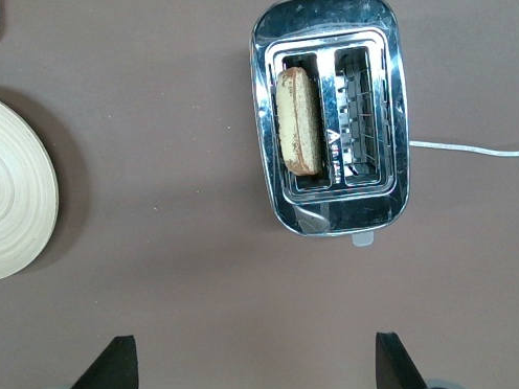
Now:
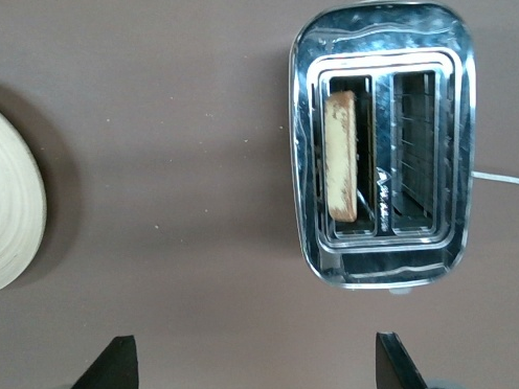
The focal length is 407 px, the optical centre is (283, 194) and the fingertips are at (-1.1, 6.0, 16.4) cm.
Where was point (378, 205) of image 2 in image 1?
[331, 162]
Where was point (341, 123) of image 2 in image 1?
[289, 90]
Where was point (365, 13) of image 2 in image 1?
[307, 3]
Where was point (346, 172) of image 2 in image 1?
[295, 129]
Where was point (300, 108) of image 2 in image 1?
[260, 84]
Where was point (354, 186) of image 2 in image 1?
[305, 142]
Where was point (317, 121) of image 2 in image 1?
[274, 94]
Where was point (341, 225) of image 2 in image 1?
[303, 182]
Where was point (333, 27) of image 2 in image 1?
[281, 16]
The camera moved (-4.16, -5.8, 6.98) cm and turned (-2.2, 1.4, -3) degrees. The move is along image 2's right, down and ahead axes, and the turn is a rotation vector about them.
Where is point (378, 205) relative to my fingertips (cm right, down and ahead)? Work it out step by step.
Same point in image 1: (331, 162)
Lens distortion: small
With the camera's turn undone = (331, 162) rotated by (2.2, -1.4, 3) degrees = (323, 149)
Disparity in y = 149 - 205 = -56 px
Pixels from centre = 149 - 194 = -45 px
Depth = (focal length * move down - pixels from centre * move ahead) / disparity = (407 * (-5.8) - (-45) * 6.98) / (-56) = (-2360.6 - (-314.1)) / (-56) = -2046.5 / (-56) = 36.5 cm
Right of the camera = (x - centre x) * depth / focal length = (378 - 283) * 36.5 / 407 = 8.5 cm
Down from the camera = (y - centre y) * depth / focal length = (205 - 194) * 36.5 / 407 = 1.0 cm
From the fingertips = (right, down, depth) - fingertips = (8.5, 1.0, 36.5) - (-1.1, 6.0, 16.4) = (9.6, -5.0, 20.1) cm
Would closing now pinch that exact spot? no
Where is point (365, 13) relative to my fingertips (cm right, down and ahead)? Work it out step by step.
Same point in image 1: (307, 3)
Lens distortion: small
With the camera's turn undone = (307, 3) rotated by (2.2, -1.4, 3) degrees = (308, -15)
Disparity in x = 308 - 365 = -57 px
Pixels from centre = 308 - 283 = 25 px
Depth = (focal length * move right - pixels from centre * move ahead) / disparity = (407 * (-4.16) - 25 * 6.98) / (-57) = (-1693.12 - 174.5) / (-57) = -1867.62 / (-57) = 32.8 cm
Right of the camera ≈ 6.6 cm
Down from the camera ≈ -14.8 cm
From the fingertips = (right, down, depth) - fingertips = (6.6, -14.8, 32.8) - (-1.1, 6.0, 16.4) = (7.7, -20.8, 16.4) cm
Would closing now pinch that exact spot? no
